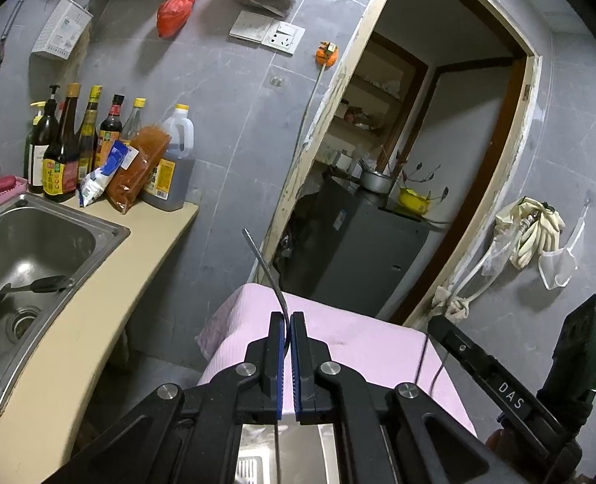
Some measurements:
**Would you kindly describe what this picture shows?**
A black gripper reaches into a grey-tiled kitchen area with a metal sink, a counter holding several bottles, and an open doorway leading to another space with a pot inside.

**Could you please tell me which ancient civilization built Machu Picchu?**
Machu Picchu was built by the Inca civilization.

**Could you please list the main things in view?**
Sink, counter, bottles, doorway, pink cloth, gloves, black gripper

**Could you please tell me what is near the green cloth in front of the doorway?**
The cloth in front of the doorway is actually pink, and the black gripper jaws are near it.

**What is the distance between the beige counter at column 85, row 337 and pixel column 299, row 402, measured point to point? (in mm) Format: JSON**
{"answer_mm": 285}

